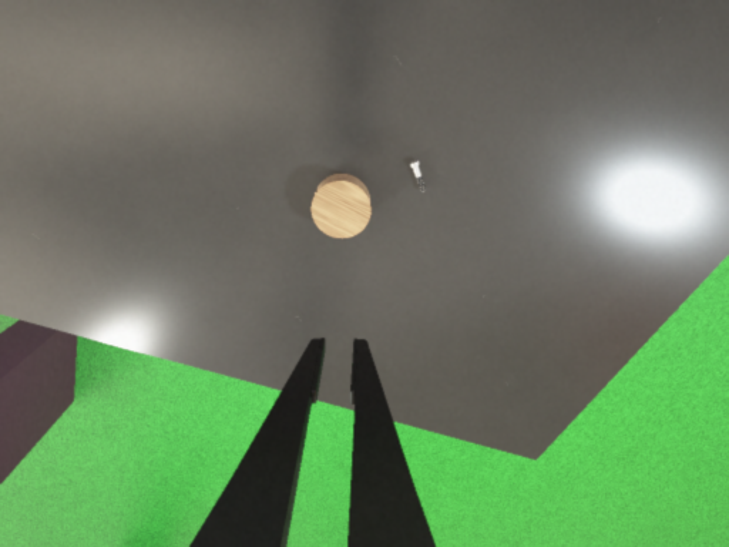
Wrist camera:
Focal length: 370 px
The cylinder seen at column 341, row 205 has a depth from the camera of 0.296 metres.
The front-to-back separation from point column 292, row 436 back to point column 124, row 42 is 0.164 metres.
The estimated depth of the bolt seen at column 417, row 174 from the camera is 0.303 metres.
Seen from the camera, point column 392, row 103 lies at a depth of 0.284 metres.
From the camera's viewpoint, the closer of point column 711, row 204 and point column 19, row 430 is point column 711, row 204.
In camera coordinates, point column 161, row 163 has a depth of 0.303 metres.
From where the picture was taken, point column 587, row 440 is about 1.719 metres away.
